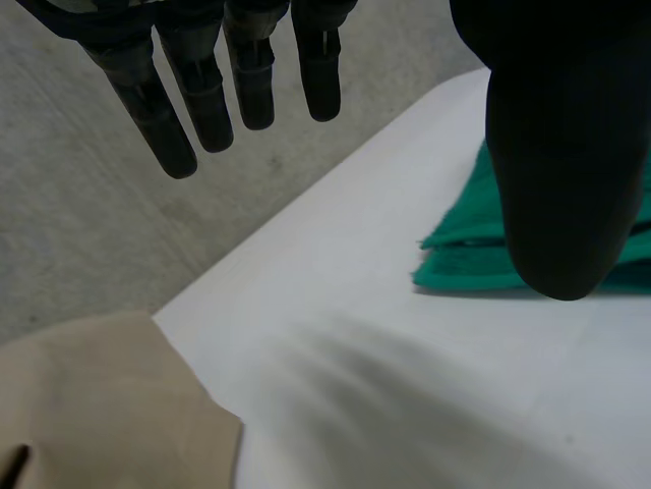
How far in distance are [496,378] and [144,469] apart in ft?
0.574

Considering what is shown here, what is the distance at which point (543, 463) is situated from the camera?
16.2cm

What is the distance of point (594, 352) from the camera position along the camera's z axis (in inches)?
7.39

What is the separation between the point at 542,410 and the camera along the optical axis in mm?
179

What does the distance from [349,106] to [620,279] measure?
60.8 centimetres

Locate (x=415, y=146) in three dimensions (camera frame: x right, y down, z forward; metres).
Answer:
(0.128, -0.146, 0.573)

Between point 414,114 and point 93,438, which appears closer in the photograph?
point 93,438

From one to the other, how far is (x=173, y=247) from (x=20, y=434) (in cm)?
48.0

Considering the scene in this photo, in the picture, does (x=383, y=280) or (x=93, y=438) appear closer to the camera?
(x=93, y=438)

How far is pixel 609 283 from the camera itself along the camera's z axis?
8.44 inches

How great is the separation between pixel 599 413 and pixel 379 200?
343 mm

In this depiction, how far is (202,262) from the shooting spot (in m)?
0.636

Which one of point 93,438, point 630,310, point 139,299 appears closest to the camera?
point 93,438

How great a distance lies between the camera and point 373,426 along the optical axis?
0.221 m

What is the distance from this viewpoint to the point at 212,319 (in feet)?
1.520

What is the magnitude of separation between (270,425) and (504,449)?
0.495 ft

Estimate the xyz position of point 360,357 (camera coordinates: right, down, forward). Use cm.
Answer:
(2.3, 7.5, 27.3)

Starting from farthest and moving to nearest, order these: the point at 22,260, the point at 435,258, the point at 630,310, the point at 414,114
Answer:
1. the point at 414,114
2. the point at 22,260
3. the point at 435,258
4. the point at 630,310

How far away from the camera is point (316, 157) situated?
2.333ft

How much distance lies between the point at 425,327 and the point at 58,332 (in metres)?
0.239

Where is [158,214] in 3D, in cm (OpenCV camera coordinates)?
(-25.1, -5.0, 59.4)

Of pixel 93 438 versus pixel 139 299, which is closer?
pixel 93 438

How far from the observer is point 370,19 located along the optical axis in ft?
2.426
